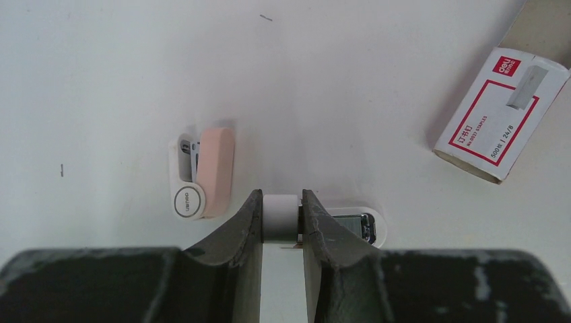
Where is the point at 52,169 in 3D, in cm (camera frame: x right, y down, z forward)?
(-22.6, 0.6, 27.7)

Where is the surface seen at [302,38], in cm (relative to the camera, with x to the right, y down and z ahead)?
(1.1, -9.4, 21.6)

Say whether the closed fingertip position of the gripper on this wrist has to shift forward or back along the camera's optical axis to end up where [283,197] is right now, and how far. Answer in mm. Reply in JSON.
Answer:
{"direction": "back", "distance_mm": 20}

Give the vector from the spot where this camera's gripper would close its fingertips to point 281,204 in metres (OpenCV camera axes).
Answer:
(-0.001, 0.000, -0.023)

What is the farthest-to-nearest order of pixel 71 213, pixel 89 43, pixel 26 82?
pixel 26 82 → pixel 89 43 → pixel 71 213

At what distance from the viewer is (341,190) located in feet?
0.620

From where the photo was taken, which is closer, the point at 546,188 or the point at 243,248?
the point at 243,248

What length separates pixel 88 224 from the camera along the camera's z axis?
25.2 centimetres

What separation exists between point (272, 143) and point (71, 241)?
8.03 inches

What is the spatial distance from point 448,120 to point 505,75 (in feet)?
0.117

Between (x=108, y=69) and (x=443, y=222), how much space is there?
12.20 inches

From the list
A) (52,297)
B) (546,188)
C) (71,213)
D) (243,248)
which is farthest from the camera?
(71,213)

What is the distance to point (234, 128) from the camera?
221 millimetres

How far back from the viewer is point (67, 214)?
0.261 metres

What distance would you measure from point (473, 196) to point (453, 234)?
25mm

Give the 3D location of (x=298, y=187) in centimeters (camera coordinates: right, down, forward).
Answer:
(0.7, 1.6, 19.8)

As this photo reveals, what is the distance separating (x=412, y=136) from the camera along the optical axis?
18.1cm

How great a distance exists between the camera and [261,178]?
0.682 feet

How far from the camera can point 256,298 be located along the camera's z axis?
11.3cm

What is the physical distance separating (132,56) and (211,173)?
0.523 ft

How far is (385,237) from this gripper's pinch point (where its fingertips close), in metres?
0.072

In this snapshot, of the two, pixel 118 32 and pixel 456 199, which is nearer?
pixel 456 199

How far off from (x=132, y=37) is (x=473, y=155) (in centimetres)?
29.6

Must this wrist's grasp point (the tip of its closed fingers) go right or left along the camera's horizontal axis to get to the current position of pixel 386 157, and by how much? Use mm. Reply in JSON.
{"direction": "right", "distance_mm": 65}

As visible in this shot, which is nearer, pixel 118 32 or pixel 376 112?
pixel 376 112

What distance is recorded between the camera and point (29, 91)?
308 mm

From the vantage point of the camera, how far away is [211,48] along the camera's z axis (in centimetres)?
24.1
